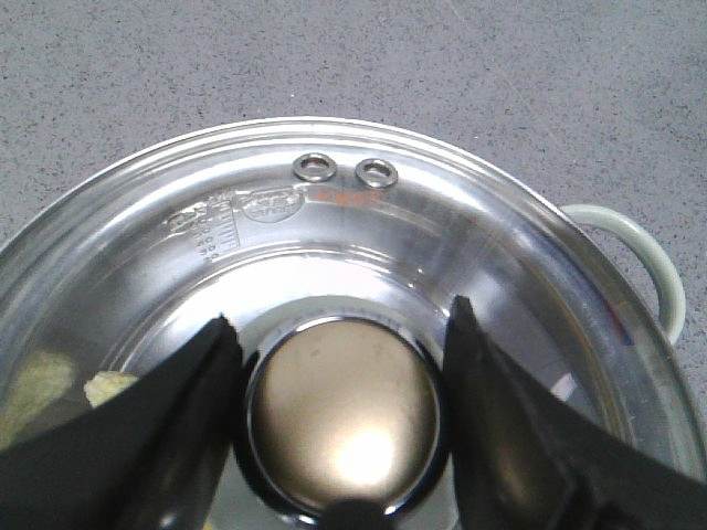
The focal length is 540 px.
is the spot at pixel (515, 253) further away than 100 mm from cam
Answer yes or no.
yes

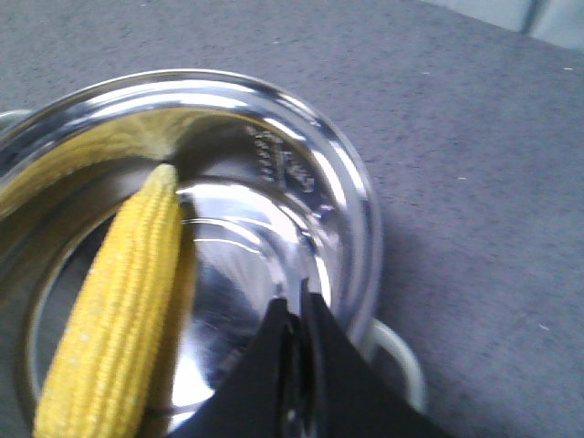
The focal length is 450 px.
is the spot at pixel (161, 99) further away than 100 mm from cam
Answer yes or no.
yes

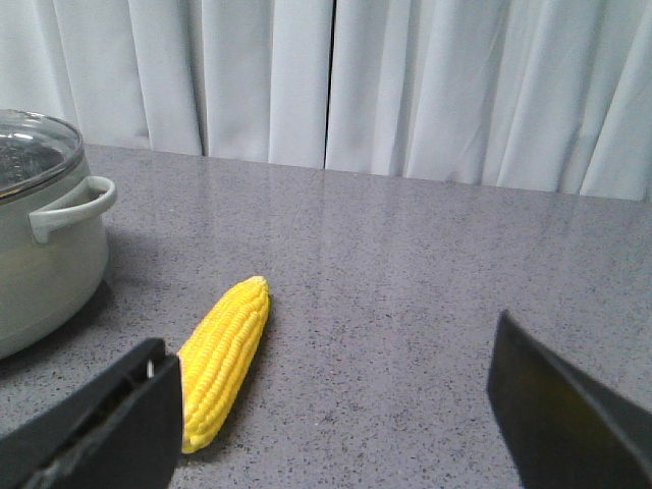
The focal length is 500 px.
is the spot at pixel (321, 171) further away than 1800 mm from cam
Answer yes or no.
no

